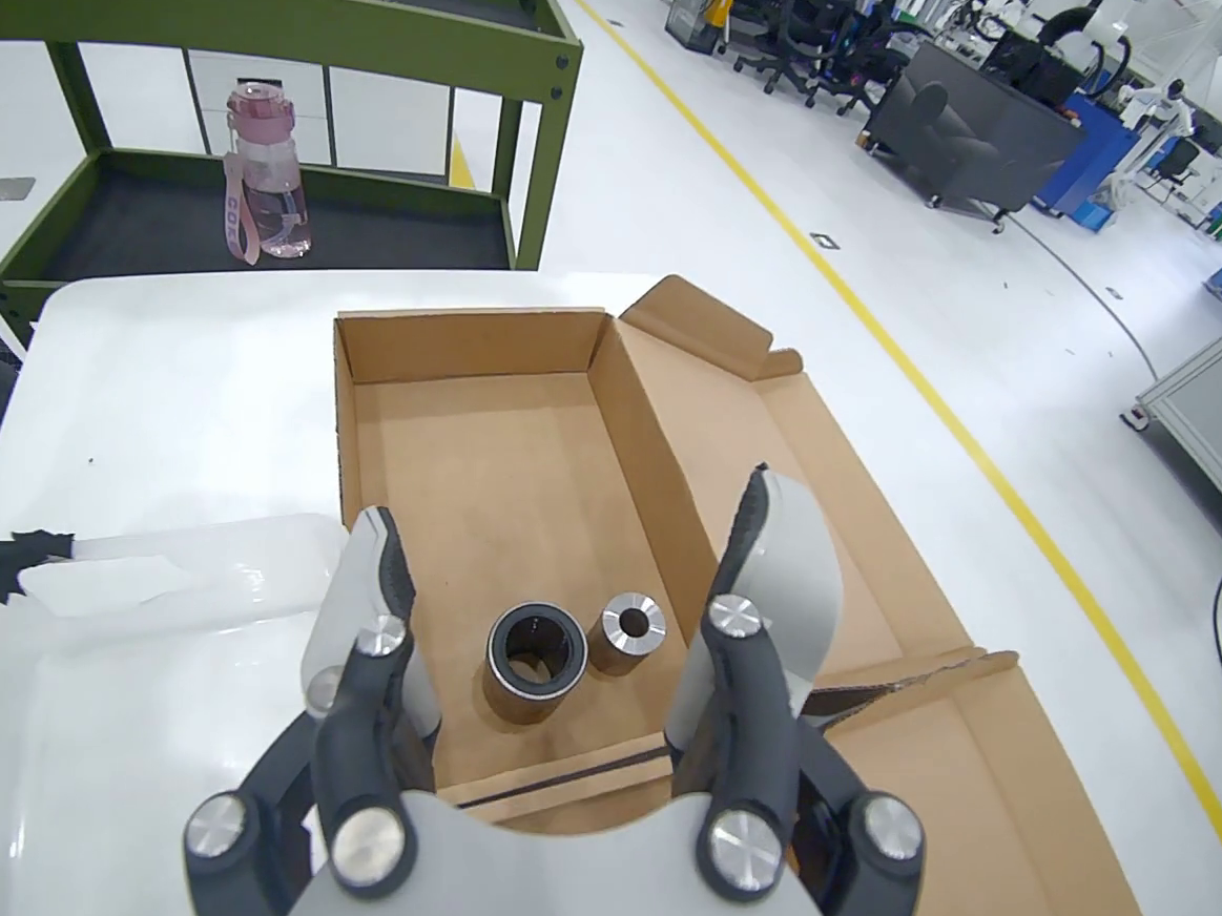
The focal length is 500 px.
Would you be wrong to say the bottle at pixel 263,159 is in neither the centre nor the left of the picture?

Yes

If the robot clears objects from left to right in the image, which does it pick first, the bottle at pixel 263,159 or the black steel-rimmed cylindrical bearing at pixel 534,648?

The bottle

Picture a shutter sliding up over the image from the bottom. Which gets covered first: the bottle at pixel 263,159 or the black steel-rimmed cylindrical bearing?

The black steel-rimmed cylindrical bearing

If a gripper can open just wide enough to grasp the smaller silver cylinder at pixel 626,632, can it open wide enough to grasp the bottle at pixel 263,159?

No

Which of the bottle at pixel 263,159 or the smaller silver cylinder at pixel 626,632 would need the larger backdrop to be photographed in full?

The bottle

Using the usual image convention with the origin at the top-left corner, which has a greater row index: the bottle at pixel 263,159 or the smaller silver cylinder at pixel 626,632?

The smaller silver cylinder

